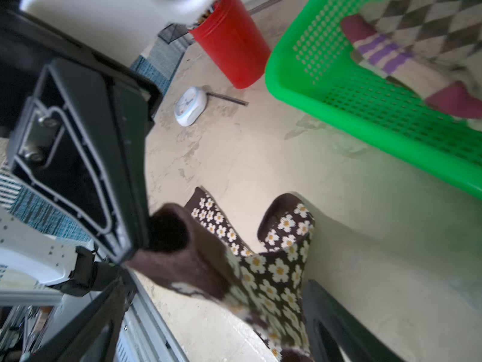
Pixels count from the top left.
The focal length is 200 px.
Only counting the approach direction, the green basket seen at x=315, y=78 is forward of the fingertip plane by 28.9 centimetres.
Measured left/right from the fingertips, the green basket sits 15.9 centimetres right.
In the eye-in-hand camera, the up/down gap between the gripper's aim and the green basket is 7.8 centimetres up.
